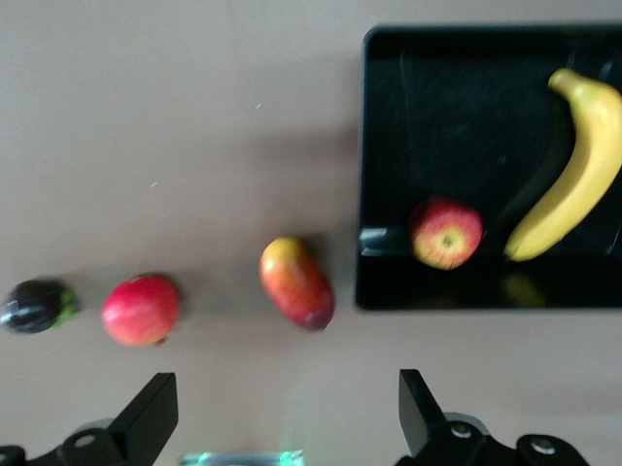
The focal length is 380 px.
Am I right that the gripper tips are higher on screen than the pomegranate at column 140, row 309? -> no
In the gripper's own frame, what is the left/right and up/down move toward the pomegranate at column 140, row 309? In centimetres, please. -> left 18.1 cm, down 3.9 cm
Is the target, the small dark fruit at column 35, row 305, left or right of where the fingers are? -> left
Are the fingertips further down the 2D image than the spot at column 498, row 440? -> no
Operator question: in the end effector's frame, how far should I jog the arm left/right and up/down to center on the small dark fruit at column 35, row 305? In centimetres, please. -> left 31.2 cm, down 4.0 cm
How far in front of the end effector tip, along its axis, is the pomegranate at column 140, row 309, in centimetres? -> 24.5 cm
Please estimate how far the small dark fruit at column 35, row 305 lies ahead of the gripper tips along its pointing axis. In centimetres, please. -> 26.3 cm
